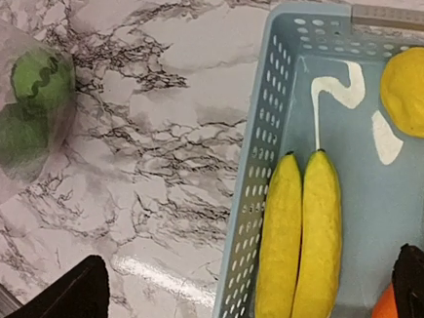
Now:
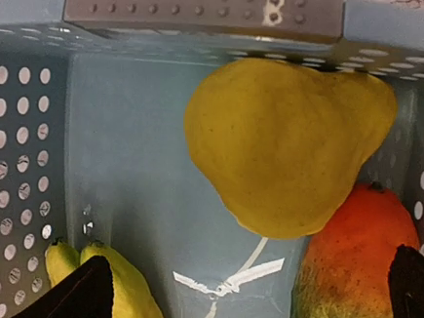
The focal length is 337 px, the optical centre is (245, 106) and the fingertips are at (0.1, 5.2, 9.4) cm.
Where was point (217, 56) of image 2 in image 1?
[392, 52]
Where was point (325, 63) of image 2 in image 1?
out of view
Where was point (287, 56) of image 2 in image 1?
out of view
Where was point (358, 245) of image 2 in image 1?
out of view
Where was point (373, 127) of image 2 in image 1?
out of view
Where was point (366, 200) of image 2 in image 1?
out of view
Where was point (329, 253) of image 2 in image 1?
out of view
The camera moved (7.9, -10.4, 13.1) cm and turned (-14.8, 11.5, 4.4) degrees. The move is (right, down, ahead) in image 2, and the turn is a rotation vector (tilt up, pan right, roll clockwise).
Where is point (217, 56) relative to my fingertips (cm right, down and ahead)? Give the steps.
Match in image 1: (392, 52)
Lens distortion: large, but it mostly cancels out here
With the camera's turn undone = (392, 52) rotated by (14.8, -11.5, -4.4) degrees = (317, -46)
Parallax in y = -46 - 56 = -102 px
Pixels from centre = -46 - 106 = -152 px
Depth = (focal length * move down - pixels from centre * move ahead) / parallax = (337 * (-10.4) - (-152) * 13.1) / (-102) = (-3504.8 - (-1991.2)) / (-102) = -1513.6 / (-102) = 14.8 cm
Right of the camera = (x - centre x) * depth / focal length = (217 - 245) * 14.8 / 337 = -1.2 cm
Down from the camera = (y - centre y) * depth / focal length = (56 - 106) * 14.8 / 337 = -2.2 cm
From the fingertips = (right, down, depth) - fingertips = (-1.2, -2.2, 14.8) - (0.1, 5.2, 9.4) = (-1.3, -7.4, 5.4) cm
Would the fingertips close on that exact spot? no
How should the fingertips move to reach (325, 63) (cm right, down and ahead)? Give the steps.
Match in image 1: out of view, so can't triangulate
Estimated depth ≈ 12.3 cm
Right of the camera = (x - centre x) * depth / focal length = (325 - 245) * 12.3 / 337 = 2.9 cm
Down from the camera = (y - centre y) * depth / focal length = (63 - 106) * 12.3 / 337 = -1.6 cm
From the fingertips = (right, down, depth) - fingertips = (2.9, -1.6, 12.3) - (0.1, 5.2, 9.4) = (2.8, -6.8, 2.9) cm
Would the fingertips close on that exact spot? no
